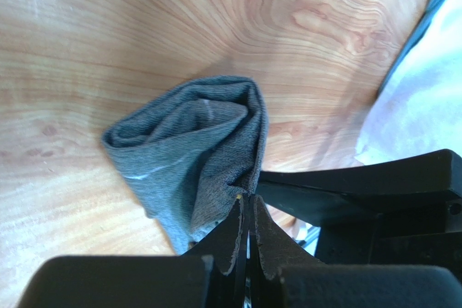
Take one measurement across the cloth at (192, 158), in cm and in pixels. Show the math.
Physical size ≈ 8.8 cm
Opposite edges: (136, 196), (265, 111)
Apparent size = √((265 - 136)² + (196 - 111)²) = 154 px
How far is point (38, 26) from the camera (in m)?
0.099
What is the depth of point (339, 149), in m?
0.482
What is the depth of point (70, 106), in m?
0.122
